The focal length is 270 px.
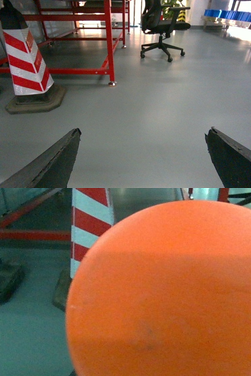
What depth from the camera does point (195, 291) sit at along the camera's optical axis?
69mm

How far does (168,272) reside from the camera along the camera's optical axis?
0.073 meters

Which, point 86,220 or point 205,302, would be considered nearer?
point 205,302

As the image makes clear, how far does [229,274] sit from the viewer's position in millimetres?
70

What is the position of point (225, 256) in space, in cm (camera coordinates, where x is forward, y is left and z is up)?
(7.3, -2.8, 0.7)

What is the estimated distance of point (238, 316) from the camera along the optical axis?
0.066 metres

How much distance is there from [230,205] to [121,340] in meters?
0.055

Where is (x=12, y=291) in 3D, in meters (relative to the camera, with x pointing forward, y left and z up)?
(1.180, 0.475, -0.042)

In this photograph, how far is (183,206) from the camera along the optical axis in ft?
0.276

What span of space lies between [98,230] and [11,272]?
1.567 feet

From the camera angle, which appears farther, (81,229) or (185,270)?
(81,229)

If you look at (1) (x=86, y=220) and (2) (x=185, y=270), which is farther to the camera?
(1) (x=86, y=220)

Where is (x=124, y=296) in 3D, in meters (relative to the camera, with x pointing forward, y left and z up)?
(0.072, 0.000, -0.004)

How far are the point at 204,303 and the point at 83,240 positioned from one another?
3.228ft

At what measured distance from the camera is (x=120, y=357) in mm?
67

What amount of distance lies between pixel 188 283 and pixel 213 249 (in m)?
0.013

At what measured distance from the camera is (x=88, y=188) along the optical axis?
37.50 inches

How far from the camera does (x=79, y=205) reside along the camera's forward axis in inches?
38.28

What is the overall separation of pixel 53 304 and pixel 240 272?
1.095 m

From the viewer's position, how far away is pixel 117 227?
0.084 meters
